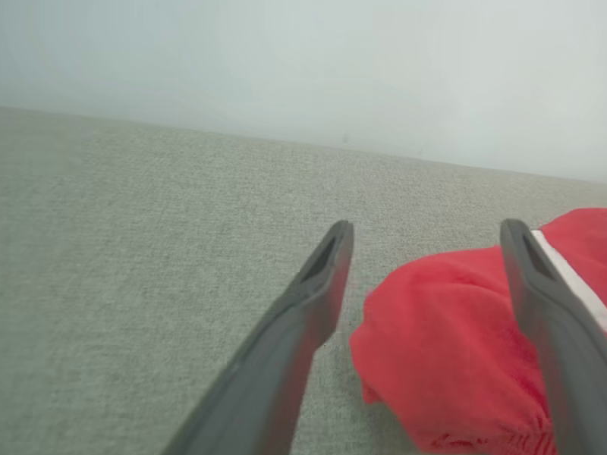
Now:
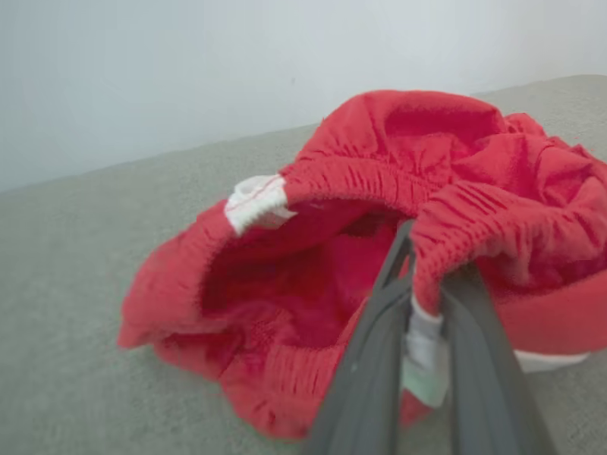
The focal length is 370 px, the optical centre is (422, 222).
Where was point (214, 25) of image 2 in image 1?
[394, 46]
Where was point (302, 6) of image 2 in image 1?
[479, 55]
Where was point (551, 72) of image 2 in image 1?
out of view
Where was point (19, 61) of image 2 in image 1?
[209, 18]
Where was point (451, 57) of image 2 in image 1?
[591, 144]
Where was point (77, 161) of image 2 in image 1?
[217, 124]
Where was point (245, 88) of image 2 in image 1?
[394, 111]
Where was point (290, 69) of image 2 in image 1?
[441, 107]
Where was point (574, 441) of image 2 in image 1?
out of view
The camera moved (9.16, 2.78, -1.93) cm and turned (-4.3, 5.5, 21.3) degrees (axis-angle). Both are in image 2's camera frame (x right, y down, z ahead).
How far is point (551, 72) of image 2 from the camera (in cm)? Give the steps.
Match in image 1: out of view, so can't triangulate
Depth: about 72.5 cm
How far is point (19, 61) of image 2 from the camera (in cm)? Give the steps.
Match in image 1: (209, 18)
Lens distortion: too large to triangulate
Depth: about 33.6 cm
